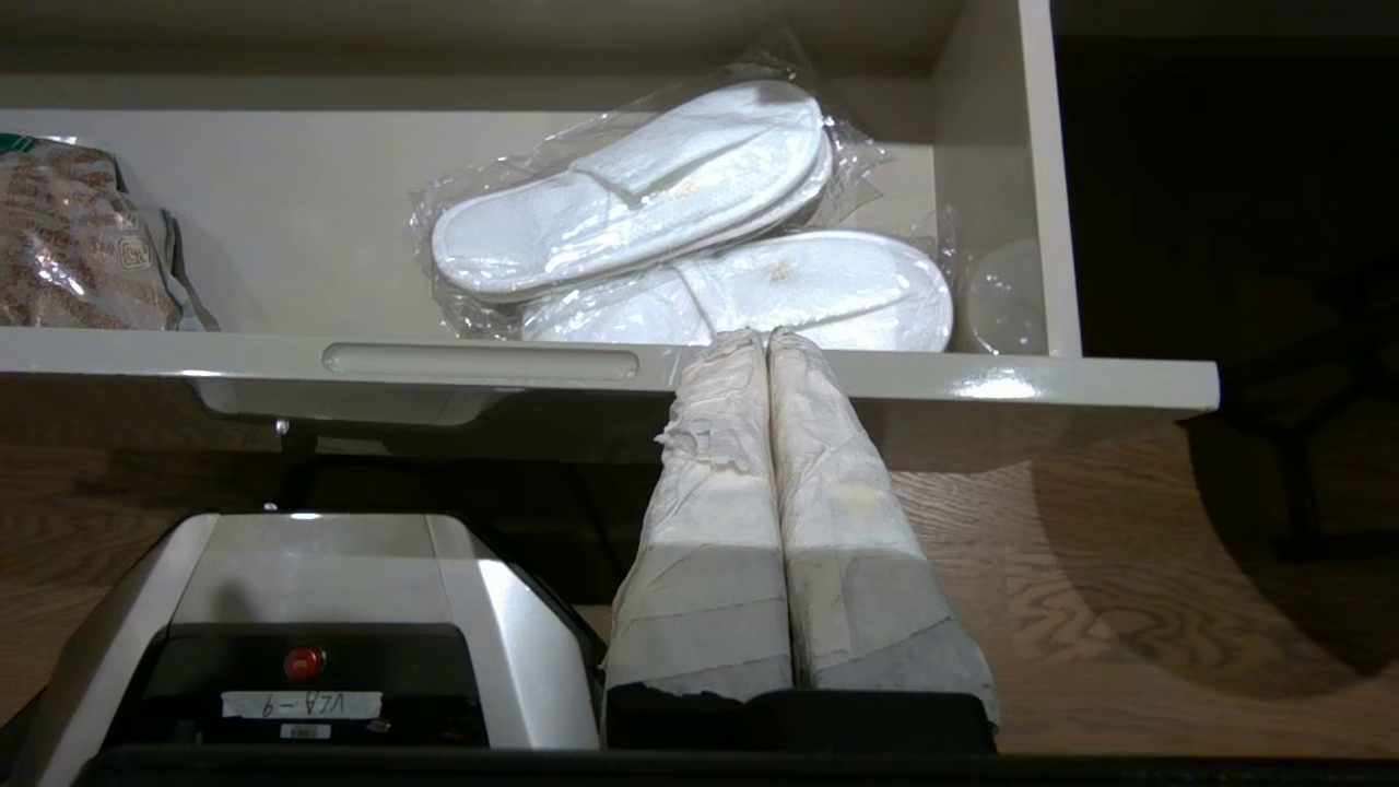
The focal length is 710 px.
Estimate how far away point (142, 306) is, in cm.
45.3
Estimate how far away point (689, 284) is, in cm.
45.3
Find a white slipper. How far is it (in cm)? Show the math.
Position in the image: (696, 176)
Endpoints: (435, 259), (823, 130)
Size in pixels = sqrt((823 - 435)^2 + (259 - 130)^2) = 409 px
Actual size ≈ 26.2 cm
Depth = focal length * actual size / size in pixels = 710 * 26.2 / 409 = 45.5 cm
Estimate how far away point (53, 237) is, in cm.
44.5
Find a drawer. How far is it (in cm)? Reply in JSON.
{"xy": [284, 110], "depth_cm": 52.5}
